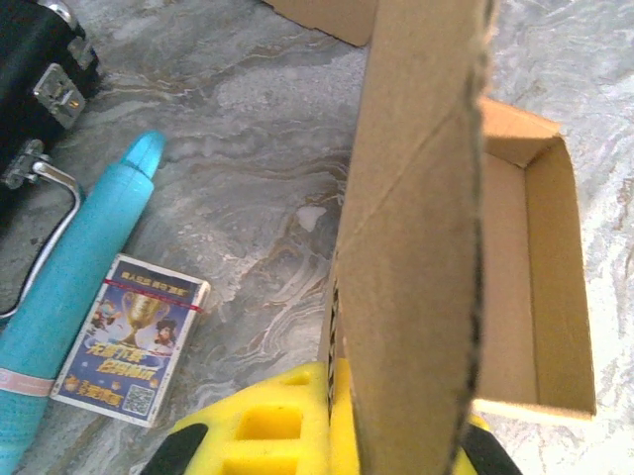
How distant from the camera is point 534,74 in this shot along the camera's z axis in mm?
349

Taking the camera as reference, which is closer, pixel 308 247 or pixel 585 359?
pixel 585 359

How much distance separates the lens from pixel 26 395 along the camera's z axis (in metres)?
0.20

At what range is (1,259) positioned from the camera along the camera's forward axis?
0.25 m

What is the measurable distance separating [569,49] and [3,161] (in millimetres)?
464

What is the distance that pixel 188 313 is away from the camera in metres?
0.24

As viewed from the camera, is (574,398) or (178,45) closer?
(574,398)

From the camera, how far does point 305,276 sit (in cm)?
27.0

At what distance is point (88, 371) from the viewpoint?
22.1 centimetres

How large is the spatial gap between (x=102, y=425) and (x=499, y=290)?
10.47 inches

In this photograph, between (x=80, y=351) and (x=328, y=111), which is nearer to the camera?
(x=80, y=351)

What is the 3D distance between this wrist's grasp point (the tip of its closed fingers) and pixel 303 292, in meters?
0.17

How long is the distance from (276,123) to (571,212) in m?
0.22

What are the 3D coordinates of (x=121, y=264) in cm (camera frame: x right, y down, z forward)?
(-12.5, 1.7, 24.1)

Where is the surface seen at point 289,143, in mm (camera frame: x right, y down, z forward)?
(-25, -73, 301)

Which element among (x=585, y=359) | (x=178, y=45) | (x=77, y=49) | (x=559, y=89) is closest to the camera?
(x=585, y=359)

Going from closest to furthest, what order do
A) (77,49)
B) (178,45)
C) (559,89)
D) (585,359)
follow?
(585,359) < (77,49) < (178,45) < (559,89)

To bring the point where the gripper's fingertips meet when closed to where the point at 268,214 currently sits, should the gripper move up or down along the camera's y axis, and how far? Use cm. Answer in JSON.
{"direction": "up", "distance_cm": 5.2}

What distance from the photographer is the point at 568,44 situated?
365mm

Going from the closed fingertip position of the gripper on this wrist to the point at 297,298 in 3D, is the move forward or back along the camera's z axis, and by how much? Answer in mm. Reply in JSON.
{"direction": "forward", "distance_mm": 172}

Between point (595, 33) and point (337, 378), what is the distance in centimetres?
45.6

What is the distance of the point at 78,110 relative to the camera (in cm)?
27.1

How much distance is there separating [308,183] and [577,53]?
0.29 metres

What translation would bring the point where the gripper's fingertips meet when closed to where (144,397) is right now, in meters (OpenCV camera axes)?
(-0.103, 0.056, 0.127)

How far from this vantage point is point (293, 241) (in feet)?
0.91

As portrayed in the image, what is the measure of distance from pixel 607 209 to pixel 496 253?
121 millimetres

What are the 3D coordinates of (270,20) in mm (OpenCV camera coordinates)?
(-44, -190, 337)
